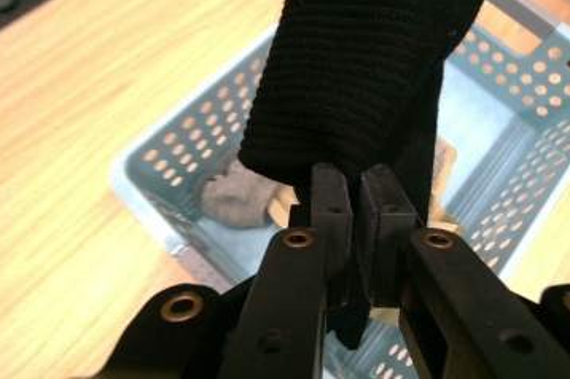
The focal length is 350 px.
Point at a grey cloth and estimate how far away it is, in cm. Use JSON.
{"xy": [236, 193], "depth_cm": 25.2}
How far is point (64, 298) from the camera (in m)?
0.245
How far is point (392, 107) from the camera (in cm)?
10.1
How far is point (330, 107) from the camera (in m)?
0.101
